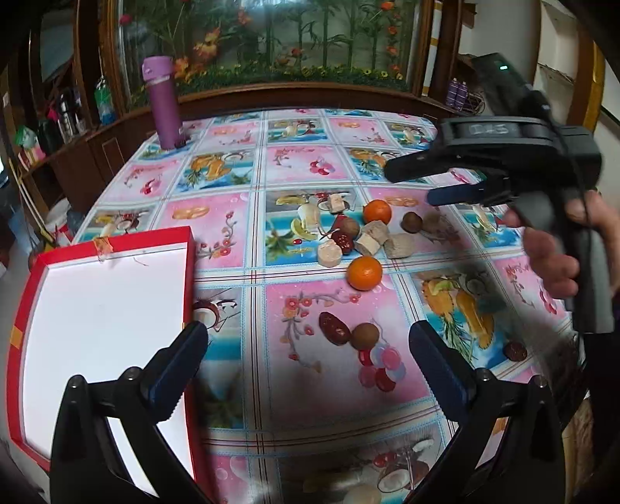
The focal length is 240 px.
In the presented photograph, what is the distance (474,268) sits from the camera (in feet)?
0.776

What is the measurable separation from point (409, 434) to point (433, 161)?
190mm

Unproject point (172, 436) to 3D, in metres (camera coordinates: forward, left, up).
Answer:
(0.113, 0.097, -0.131)

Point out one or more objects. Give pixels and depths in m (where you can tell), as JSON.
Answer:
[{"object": "white floor", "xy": [97, 310]}, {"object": "lone dark red fruit", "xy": [514, 351]}, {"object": "dark red date", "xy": [332, 328], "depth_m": 0.175}, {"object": "round brown fruit", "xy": [365, 335], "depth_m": 0.165}, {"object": "upright purple cylindrical flask", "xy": [162, 103], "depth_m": 0.341}]

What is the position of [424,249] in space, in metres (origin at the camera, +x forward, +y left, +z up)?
(0.253, -0.135, 0.007)

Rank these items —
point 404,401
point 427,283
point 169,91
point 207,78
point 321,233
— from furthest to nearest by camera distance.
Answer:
point 207,78 → point 169,91 → point 321,233 → point 427,283 → point 404,401

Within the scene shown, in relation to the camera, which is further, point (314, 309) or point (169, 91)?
point (169, 91)

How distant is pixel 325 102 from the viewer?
110.5 cm

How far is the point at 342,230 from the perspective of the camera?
248mm

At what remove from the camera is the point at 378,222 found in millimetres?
239

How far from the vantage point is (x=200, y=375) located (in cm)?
15.4

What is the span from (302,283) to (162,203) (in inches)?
9.35

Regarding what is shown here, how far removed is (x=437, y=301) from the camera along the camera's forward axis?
0.677 feet

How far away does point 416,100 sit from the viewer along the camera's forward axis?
111.3cm

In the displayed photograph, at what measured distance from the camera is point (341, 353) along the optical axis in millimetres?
174

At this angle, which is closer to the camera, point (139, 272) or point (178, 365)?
point (178, 365)

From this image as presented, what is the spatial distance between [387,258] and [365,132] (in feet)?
1.212

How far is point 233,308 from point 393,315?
5.50 inches
